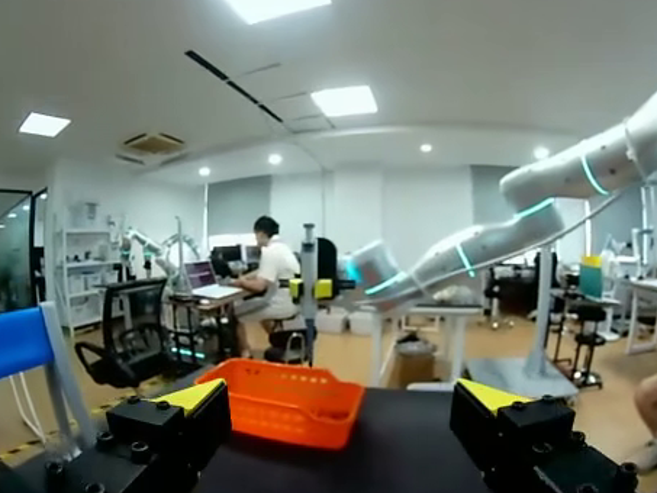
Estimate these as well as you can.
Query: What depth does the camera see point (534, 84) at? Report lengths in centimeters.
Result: Roughly 214.0 cm.
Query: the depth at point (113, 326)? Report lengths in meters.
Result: 1.211 m from the camera.
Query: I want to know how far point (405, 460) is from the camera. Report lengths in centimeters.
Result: Somewhere near 38.0 cm.
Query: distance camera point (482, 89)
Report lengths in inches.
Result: Around 97.4 in.
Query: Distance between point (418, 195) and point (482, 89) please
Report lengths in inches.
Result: 106.8 in or so.
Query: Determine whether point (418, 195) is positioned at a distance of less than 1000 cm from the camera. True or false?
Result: true
